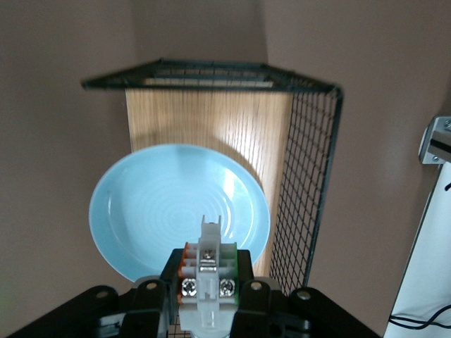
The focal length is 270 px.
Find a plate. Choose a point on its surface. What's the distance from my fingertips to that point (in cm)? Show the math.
Where the fingertips would meet: at (210, 275), depth ~ 16.4 cm
Plate: at (151, 200), depth ~ 28.6 cm
Forward = object depth - fingertip depth = 28.6 - 16.4 = 12.2 cm
Right of the fingertips ~ -7.0 cm
Down from the fingertips ~ -3.3 cm
Distance = sqrt(forward**2 + right**2 + down**2) = sqrt(12.2**2 + (-7.0)**2 + (-3.3)**2) = 14.4 cm
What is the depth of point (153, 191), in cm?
28.2
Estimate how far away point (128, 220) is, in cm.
29.5
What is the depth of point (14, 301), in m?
0.54
